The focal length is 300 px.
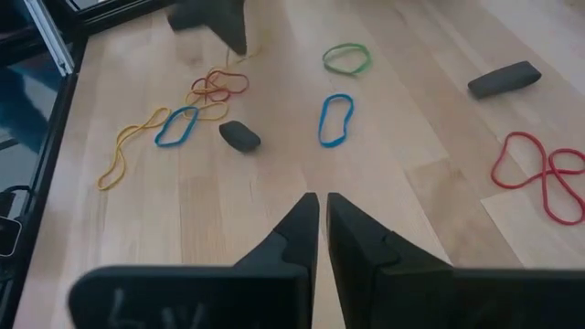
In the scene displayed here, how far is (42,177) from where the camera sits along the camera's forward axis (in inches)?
15.55

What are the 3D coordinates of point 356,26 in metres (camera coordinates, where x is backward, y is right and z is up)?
(-0.413, 0.092, 0.192)

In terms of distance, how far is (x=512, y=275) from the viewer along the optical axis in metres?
0.035

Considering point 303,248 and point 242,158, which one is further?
point 242,158

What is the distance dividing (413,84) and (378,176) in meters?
0.126

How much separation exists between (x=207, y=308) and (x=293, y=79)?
37.4 cm

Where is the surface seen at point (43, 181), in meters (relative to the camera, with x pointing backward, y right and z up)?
(-0.393, -0.331, -0.024)

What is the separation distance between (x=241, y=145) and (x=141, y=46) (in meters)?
0.333

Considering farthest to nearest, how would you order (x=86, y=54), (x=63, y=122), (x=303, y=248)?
(x=86, y=54), (x=63, y=122), (x=303, y=248)

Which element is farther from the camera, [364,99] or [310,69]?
[310,69]

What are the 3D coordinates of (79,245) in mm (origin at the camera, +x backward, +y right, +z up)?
(-329, -236, -91)

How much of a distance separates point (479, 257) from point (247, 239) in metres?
0.200

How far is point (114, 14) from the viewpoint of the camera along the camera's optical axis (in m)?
0.567

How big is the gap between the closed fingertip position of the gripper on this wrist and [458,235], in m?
0.193

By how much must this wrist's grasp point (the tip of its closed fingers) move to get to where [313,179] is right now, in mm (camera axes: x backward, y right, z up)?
(-196, 12, 2)

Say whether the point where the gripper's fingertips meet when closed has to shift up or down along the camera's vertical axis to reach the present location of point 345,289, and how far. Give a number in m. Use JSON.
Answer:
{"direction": "down", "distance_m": 0.017}

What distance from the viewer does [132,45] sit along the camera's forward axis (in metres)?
0.526

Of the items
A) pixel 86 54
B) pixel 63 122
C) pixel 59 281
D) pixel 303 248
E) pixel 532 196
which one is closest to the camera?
pixel 303 248

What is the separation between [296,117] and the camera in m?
0.352

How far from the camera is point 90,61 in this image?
532mm

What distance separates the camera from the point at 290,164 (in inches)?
12.61

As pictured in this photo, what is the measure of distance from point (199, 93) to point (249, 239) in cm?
22.9

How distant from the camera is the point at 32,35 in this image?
0.586 meters

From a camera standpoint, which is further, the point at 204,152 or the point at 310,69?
the point at 310,69

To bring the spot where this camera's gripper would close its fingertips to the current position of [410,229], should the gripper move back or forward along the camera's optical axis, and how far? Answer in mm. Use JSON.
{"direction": "forward", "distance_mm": 149}

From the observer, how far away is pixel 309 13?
1.486ft

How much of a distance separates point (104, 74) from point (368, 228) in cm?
56.2
